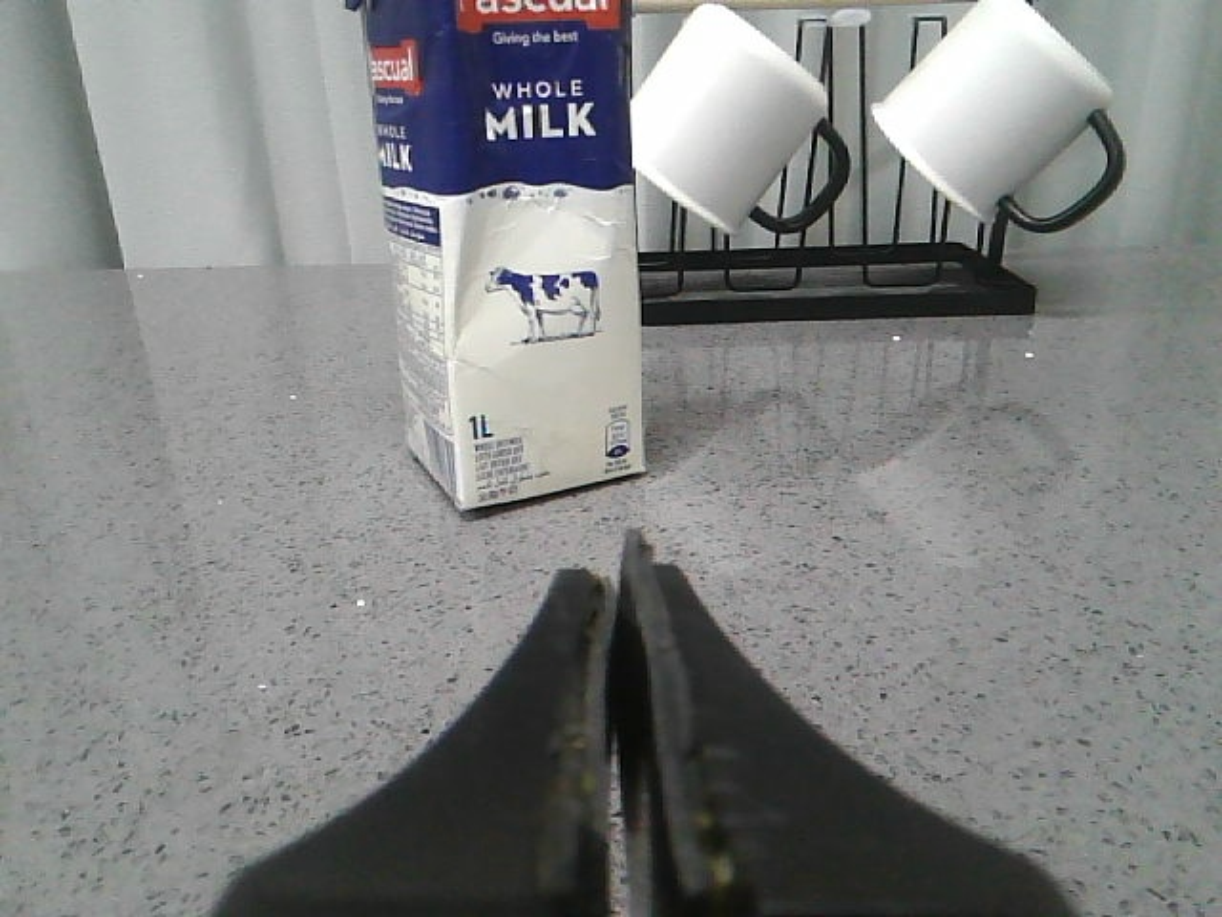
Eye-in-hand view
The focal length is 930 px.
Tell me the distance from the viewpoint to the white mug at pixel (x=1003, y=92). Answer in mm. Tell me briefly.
Approximately 465 millimetres.
